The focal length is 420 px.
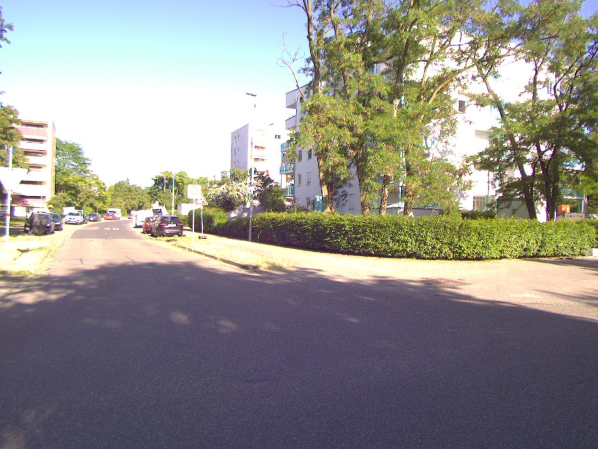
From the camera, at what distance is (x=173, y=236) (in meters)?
26.7

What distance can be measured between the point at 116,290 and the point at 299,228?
12510 mm

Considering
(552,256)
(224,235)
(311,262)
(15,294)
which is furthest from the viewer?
(224,235)

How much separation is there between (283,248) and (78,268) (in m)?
9.17

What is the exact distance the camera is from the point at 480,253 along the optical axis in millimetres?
16565

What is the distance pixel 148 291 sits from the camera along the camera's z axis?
8329mm

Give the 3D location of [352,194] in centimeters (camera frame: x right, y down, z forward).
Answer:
(495, -270, 4015)

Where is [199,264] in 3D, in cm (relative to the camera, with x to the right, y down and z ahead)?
(-320, 123, 1341)

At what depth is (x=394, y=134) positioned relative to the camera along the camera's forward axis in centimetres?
1965

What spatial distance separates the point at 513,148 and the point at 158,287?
90.3 feet

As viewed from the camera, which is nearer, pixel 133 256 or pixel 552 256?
pixel 133 256

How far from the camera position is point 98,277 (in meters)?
9.93

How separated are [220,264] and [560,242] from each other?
48.4 ft

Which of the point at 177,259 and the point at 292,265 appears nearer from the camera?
the point at 292,265

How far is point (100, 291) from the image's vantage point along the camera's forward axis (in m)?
8.18

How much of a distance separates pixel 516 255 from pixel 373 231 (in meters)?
5.99

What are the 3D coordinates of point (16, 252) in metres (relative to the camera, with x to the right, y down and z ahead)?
(-9.61, 0.92, 13.66)

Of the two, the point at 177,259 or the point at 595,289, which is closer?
the point at 595,289

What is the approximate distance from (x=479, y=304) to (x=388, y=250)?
8103 millimetres

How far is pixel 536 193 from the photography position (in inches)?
1239

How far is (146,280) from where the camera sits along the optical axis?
958 centimetres

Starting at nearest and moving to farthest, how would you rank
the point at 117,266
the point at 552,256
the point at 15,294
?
1. the point at 15,294
2. the point at 117,266
3. the point at 552,256

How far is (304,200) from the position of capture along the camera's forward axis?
48.6 m
